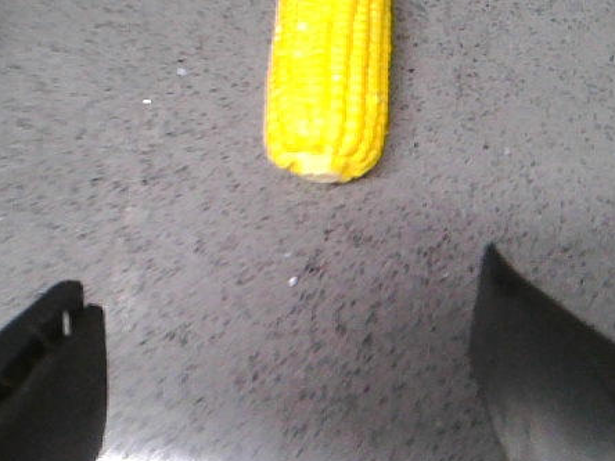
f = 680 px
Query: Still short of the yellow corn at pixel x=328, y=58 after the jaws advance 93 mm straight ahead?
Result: yep
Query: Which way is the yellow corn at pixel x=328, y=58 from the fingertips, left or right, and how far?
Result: 19 mm right
